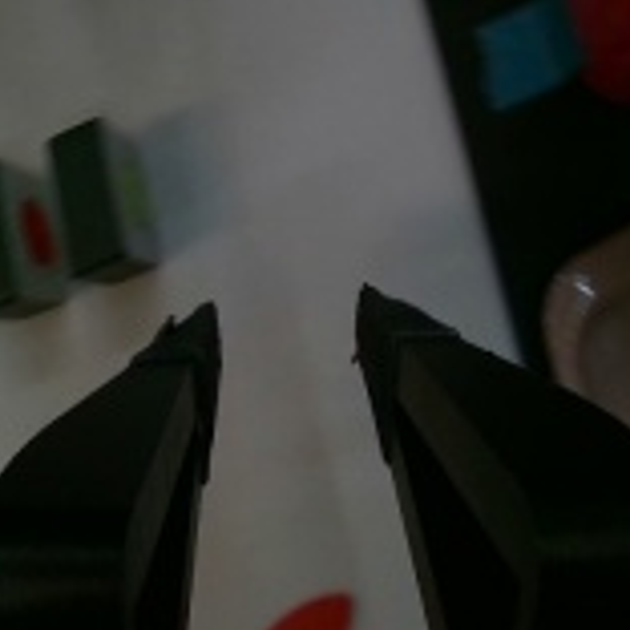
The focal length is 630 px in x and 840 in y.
Input: please estimate depth for point (470, 90)
Use centimetres.
Output: 22.4 cm.
Input: please estimate depth for point (82, 183)
Use centimetres.
Output: 19.9 cm.
Input: please estimate depth for point (531, 115)
Use centimetres.
Output: 22.3 cm.
Input: please estimate depth for point (393, 119)
Use centimetres.
Output: 22.6 cm.
Input: please estimate depth for point (413, 579)
Use centimetres.
Output: 22.3 cm.
Input: please estimate depth for point (224, 284)
Use centimetres.
Output: 22.8 cm.
